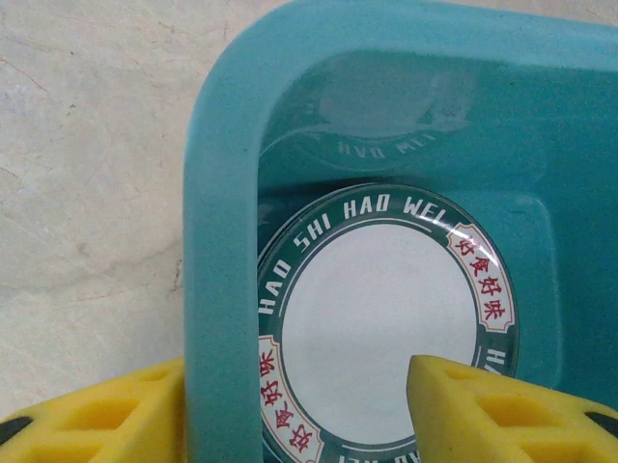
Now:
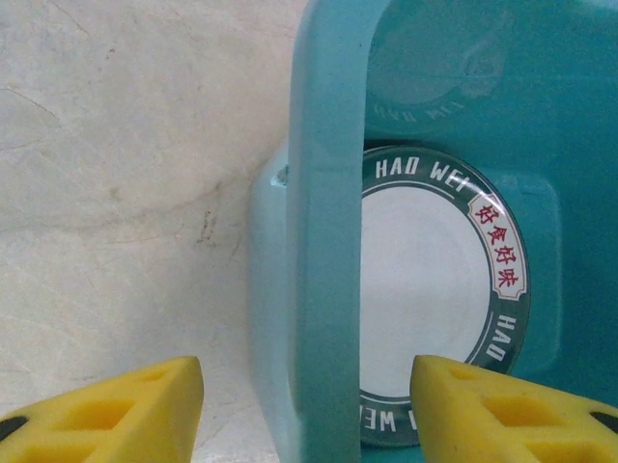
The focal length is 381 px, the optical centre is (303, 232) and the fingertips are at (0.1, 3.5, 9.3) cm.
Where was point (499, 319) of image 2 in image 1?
[488, 354]
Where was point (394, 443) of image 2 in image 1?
out of view
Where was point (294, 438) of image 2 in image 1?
out of view
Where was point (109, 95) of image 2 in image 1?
[72, 150]
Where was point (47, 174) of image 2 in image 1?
[12, 235]
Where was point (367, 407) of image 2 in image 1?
[350, 458]
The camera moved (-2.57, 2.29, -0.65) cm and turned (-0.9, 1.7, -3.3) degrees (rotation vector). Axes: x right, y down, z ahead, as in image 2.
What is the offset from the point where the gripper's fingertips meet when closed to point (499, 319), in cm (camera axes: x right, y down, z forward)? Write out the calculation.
In image 1: (488, 354)
Lens distortion: small
Without the rotation = (488, 354) rotated by (0.9, -1.7, 3.3) degrees = (466, 356)
Shift in y = 356 - 319 = 37 px
Pixels from centre = 356 - 232 = 124 px
Depth = (focal length * move down - pixels from centre * move ahead) / shift = (381 * 2.29 - 124 * (-0.65)) / 37 = (872.49 - (-80.6)) / 37 = 953.09 / 37 = 25.8 cm
Right of the camera: about 13.4 cm
Down from the camera: about 6.0 cm
Offset = (right, down, depth) - fingertips = (13.4, 6.0, 25.8) - (0.1, 3.5, 9.3) = (13.3, 2.5, 16.5) cm
Between the fingers? no
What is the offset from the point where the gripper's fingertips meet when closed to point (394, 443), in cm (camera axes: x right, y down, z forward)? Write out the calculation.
In image 1: out of view, so can't triangulate
Estimated depth: about 22.7 cm
Right of the camera: about 5.5 cm
Down from the camera: about 12.7 cm
Offset = (right, down, depth) - fingertips = (5.5, 12.7, 22.7) - (0.1, 3.5, 9.3) = (5.4, 9.2, 13.4) cm
Between the fingers? no
